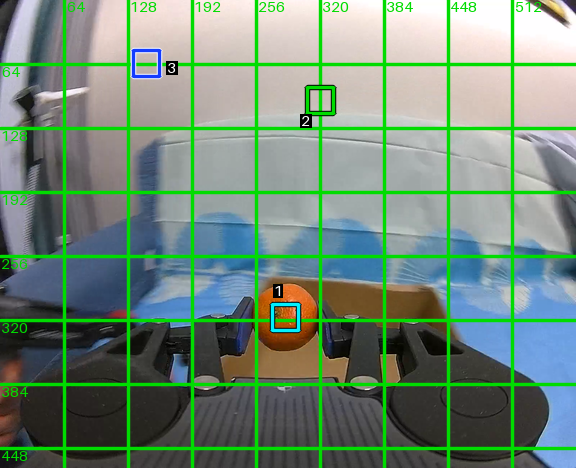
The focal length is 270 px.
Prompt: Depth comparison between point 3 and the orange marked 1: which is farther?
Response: Point 3

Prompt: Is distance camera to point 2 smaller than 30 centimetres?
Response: No

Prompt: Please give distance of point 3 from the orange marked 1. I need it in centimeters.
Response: Approximately 106.4 centimetres

